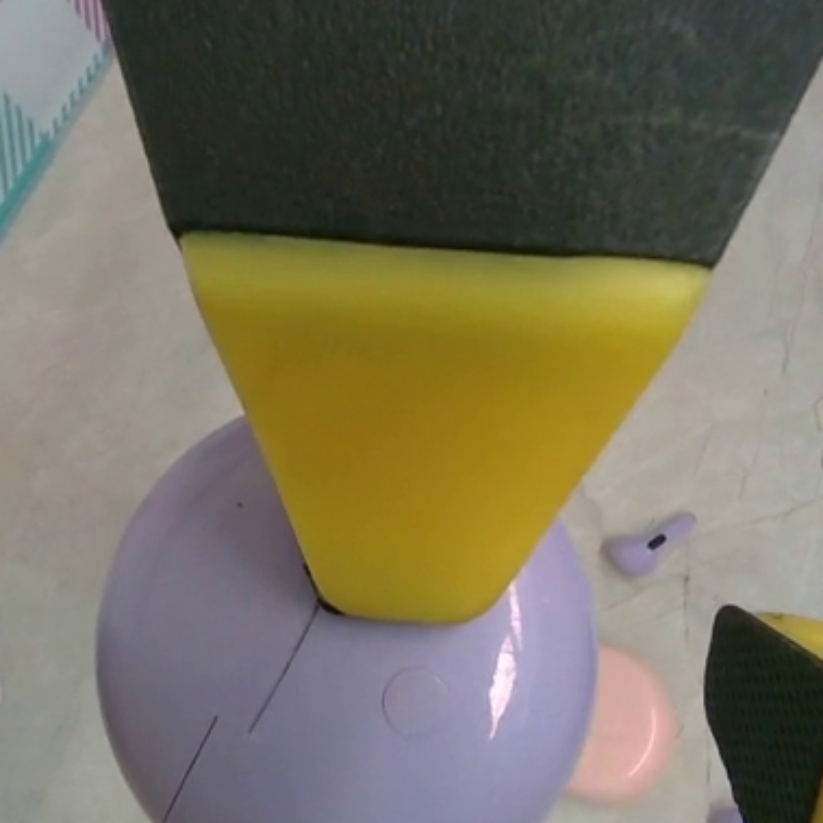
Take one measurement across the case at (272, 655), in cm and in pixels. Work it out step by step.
Actual size ≈ 5.0 cm
Edge pixels: (102, 600), (579, 755)
Size in pixels = sqrt((579 - 102)^2 + (755 - 600)^2) = 502 px
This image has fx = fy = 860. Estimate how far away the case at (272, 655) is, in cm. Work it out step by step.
Distance from the camera = focal length * actual size / size in pixels = 860 * 5.0 / 502 = 8.6 cm
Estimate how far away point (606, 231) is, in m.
0.054
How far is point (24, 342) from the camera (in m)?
0.482
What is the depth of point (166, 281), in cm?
46.9
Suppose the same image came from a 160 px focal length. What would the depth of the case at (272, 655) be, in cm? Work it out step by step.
Distance from the camera = focal length * actual size / size in pixels = 160 * 5.0 / 502 = 1.6 cm
